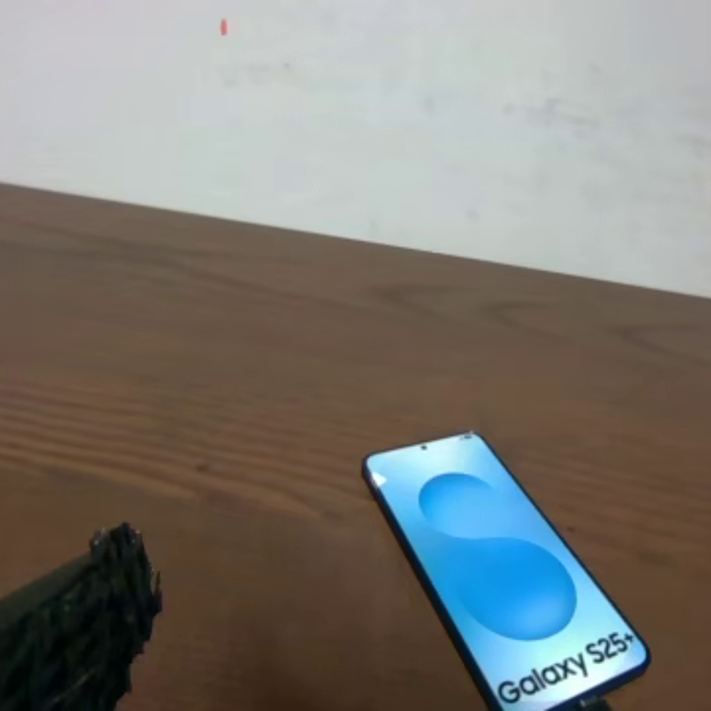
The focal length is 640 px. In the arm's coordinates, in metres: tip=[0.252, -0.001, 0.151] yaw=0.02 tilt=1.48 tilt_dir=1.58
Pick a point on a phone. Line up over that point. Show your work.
Phone: pixel (504, 573)
Going straight down, the gripper lands: below the picture
Gap right in the picture: about 0.056 m
Gap up in the picture: about 0.136 m
Picture right, in the arm's axes = (cos(yaw), sin(yaw)) = (cos(0.02), sin(0.02)) = (1.000, 0.020)
Picture up, in the arm's axes = (-sin(yaw), cos(yaw)) = (-0.020, 1.000)
Move = gap right * picture right + gap up * picture up = 0.056 * (1.000, 0.020) + 0.136 * (-0.020, 1.000) = (0.053, 0.137) m
Target = tip + move = (0.252, -0.001) + (0.053, 0.137) = (0.305, 0.136) m
Length of the move = sqrt(0.053^2 + 0.137^2) = 0.147 m
Already lined up (within 0.02 m)? 0.147 >= 0.02, so no
